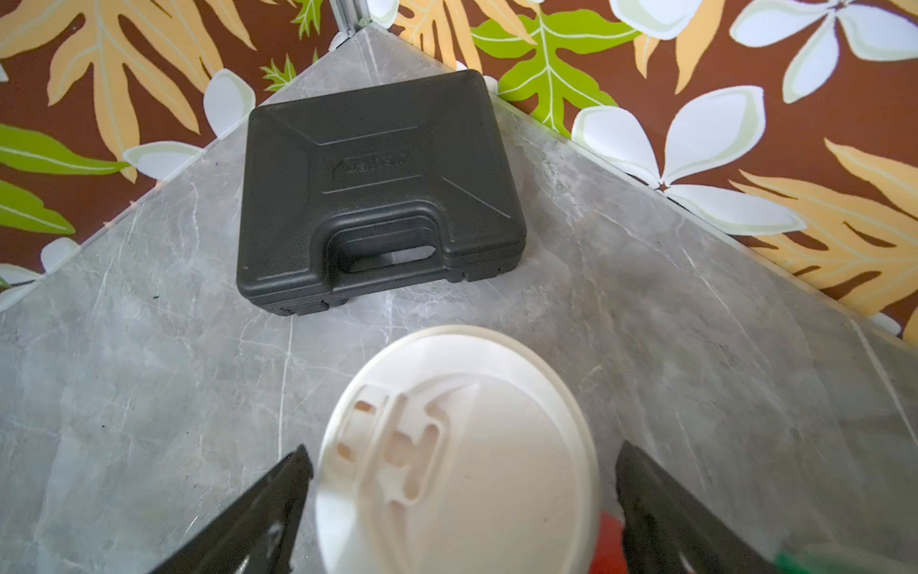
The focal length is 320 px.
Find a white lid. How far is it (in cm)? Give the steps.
Position in the image: (457, 483)
Endpoints: (321, 449), (594, 449)
Size in the image = 594 − 321 = 273 px
Physical size ≈ 8.0 cm
Distance = focal length × physical size / size in the image = 320 × 8.0 / 273 = 9.4 cm
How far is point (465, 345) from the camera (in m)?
0.104
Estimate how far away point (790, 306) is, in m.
0.288
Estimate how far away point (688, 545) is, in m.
0.071
